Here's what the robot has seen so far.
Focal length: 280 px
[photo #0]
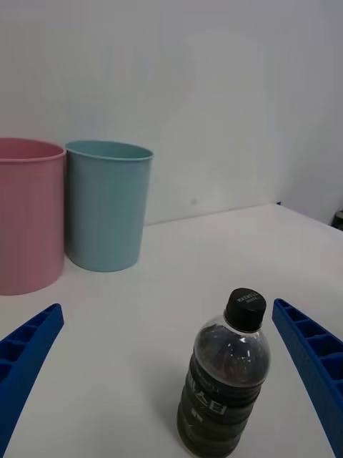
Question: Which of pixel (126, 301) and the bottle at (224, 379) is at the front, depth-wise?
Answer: The bottle at (224, 379).

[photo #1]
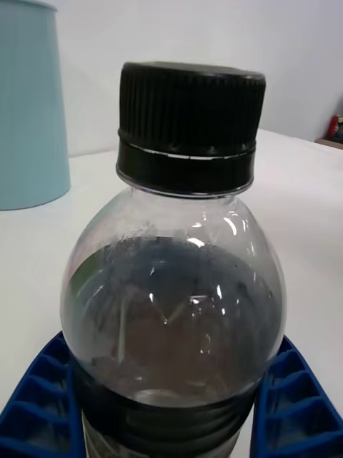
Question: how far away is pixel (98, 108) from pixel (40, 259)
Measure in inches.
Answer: Approx. 14.4 inches.

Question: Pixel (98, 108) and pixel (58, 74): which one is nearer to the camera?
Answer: Pixel (58, 74).

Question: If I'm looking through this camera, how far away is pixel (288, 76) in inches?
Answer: Approx. 35.7 inches.

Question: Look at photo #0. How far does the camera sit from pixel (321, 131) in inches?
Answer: Approx. 40.5 inches.

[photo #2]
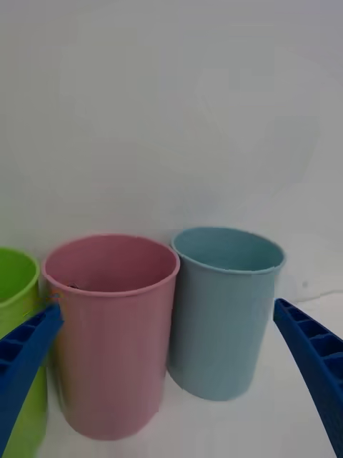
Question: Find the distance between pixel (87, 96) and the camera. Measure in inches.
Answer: Approx. 14.2 inches.

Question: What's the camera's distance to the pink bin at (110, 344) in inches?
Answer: Approx. 11.7 inches.

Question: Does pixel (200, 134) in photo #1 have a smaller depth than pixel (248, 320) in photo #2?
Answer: Yes.

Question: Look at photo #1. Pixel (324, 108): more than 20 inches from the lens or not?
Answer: Yes.

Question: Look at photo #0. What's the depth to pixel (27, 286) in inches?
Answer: Approx. 17.8 inches.

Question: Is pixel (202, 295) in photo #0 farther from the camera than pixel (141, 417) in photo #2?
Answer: Yes.

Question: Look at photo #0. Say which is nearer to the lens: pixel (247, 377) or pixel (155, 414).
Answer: Pixel (247, 377).

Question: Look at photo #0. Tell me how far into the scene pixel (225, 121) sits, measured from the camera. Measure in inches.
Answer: Approx. 29.6 inches.

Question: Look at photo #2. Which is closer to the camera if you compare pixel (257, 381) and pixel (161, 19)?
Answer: Pixel (161, 19).

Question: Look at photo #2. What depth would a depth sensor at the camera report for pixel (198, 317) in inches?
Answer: Approx. 14.7 inches.

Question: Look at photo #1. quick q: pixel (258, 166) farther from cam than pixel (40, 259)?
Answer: Yes.

